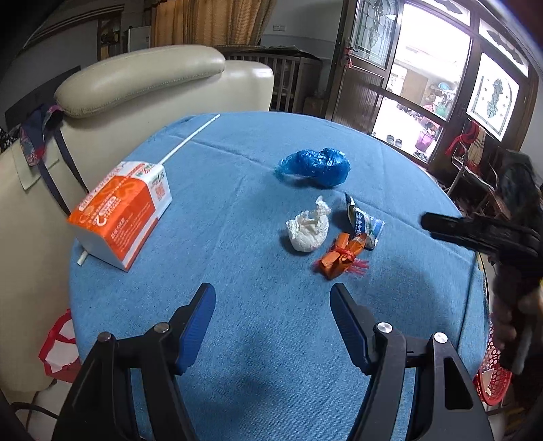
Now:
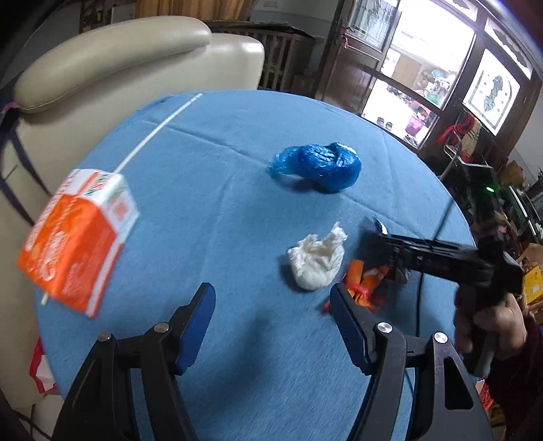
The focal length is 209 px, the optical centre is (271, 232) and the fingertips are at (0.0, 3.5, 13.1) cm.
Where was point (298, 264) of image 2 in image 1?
[293, 231]
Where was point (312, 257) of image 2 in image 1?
[304, 226]
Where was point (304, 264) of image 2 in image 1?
[298, 231]
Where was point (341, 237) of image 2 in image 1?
[324, 208]
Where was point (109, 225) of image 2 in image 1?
[151, 199]
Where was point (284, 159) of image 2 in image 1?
[286, 162]
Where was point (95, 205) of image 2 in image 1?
[143, 182]
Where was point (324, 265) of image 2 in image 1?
[312, 230]
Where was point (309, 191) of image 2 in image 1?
[307, 187]
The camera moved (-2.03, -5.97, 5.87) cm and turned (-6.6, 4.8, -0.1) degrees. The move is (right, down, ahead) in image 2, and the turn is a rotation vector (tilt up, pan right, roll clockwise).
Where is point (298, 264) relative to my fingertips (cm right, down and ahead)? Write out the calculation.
Same point in image 1: (293, 231)
Lens distortion: small
Without the rotation = (293, 231) rotated by (6.6, -4.8, 0.1) degrees = (276, 207)
Disparity in y = 207 - 264 = -57 px
Pixels from centre = 207 - 232 = -25 px
Depth = (focal length * move down - pixels from centre * move ahead) / disparity = (209 * (-5.97) - (-25) * 5.87) / (-57) = (-1247.73 - (-146.75)) / (-57) = -1100.98 / (-57) = 19.3 cm
Right of the camera = (x - centre x) * depth / focal length = (298 - 271) * 19.3 / 209 = 2.5 cm
Down from the camera = (y - centre y) * depth / focal length = (264 - 232) * 19.3 / 209 = 3.0 cm
Offset = (right, down, depth) - fingertips = (2.5, 3.0, 19.3) - (0.0, 3.5, 13.1) = (2.5, -0.5, 6.2) cm
If I closed now, would that point be between the fingertips? no
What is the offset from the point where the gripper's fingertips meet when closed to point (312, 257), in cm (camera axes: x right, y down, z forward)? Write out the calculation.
Same point in image 1: (304, 226)
Lens distortion: small
Without the rotation = (304, 226) rotated by (6.6, -4.8, 0.1) degrees = (286, 202)
Disparity in y = 202 - 257 = -55 px
Pixels from centre = 202 - 232 = -30 px
Depth = (focal length * move down - pixels from centre * move ahead) / disparity = (209 * (-5.97) - (-30) * 5.87) / (-55) = (-1247.73 - (-176.1)) / (-55) = -1071.63 / (-55) = 19.5 cm
Right of the camera = (x - centre x) * depth / focal length = (312 - 271) * 19.5 / 209 = 3.8 cm
Down from the camera = (y - centre y) * depth / focal length = (257 - 232) * 19.5 / 209 = 2.3 cm
Offset = (right, down, depth) - fingertips = (3.8, 2.3, 19.5) - (0.0, 3.5, 13.1) = (3.8, -1.2, 6.4) cm
If I closed now, would that point be between the fingertips? no
